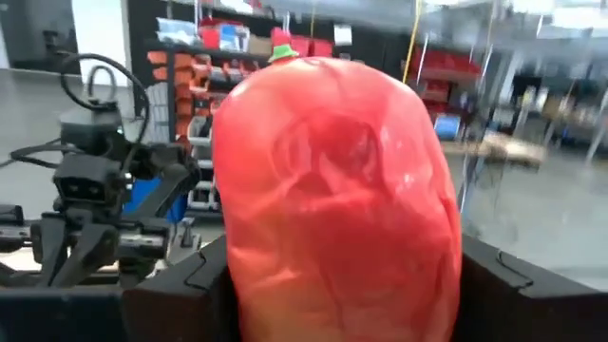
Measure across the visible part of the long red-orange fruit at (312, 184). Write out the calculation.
Physical span ~ 5.6 cm
Edge pixels: (217, 184), (452, 184)
Apparent span = 452 - 217 = 235 px
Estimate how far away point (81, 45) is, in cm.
435.8
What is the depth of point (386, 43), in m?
4.72
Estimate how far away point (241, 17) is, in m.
4.33
